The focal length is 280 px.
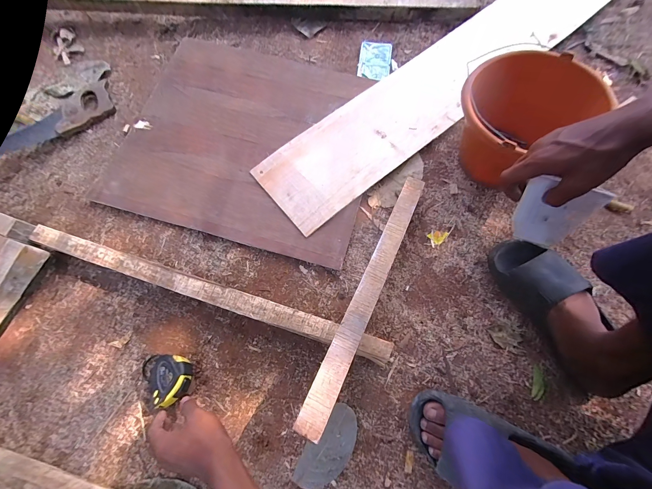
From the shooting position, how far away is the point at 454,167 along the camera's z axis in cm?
64.8

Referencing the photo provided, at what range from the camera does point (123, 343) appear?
54.3 cm

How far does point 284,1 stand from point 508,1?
65.0 centimetres

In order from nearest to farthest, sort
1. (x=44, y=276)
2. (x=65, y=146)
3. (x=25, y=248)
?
(x=25, y=248), (x=44, y=276), (x=65, y=146)

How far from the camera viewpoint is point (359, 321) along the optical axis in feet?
1.433

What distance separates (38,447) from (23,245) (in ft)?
1.175

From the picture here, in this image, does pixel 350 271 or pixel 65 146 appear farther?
pixel 65 146

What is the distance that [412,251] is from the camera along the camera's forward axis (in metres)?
0.584

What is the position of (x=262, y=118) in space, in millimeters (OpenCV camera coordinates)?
(-155, -310, 694)

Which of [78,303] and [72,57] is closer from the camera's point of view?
[78,303]

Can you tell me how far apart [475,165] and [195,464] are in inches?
29.35

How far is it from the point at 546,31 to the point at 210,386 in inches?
61.72

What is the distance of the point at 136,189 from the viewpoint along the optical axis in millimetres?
629

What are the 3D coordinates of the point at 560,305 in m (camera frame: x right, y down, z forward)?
(0.389, 0.101, 0.467)

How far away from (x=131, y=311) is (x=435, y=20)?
1.048 m

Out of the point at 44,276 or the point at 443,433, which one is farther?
the point at 44,276

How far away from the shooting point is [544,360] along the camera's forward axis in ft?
1.642

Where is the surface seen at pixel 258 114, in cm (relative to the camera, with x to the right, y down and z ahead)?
(-16.7, -32.0, 69.7)

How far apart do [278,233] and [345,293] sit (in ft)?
0.603

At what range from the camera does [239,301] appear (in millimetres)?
503

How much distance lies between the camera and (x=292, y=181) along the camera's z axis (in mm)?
621

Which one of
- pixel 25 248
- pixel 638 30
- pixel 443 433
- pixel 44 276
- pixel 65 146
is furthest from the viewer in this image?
pixel 638 30

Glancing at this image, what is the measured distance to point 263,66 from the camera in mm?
736
